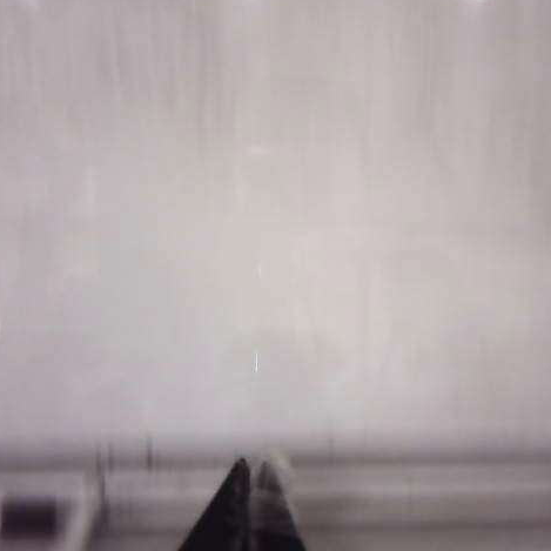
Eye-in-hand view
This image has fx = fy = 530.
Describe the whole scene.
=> A blurry, pale pinkish-grey surface with faint streaks fills most of the view. Along the bottom run darker horizontal bands, with a dark rectangular patch in the lower left corner. The dark, pointed tips of a gripper reach up from the bottom edge near the middle.
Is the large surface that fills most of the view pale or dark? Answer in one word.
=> Pale
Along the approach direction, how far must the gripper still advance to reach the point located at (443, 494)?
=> ~7.7in
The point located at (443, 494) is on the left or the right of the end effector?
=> right
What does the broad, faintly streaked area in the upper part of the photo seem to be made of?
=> Too blurry to tell; it looks smooth and slightly shiny
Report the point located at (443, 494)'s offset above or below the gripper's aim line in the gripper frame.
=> 8.6in down
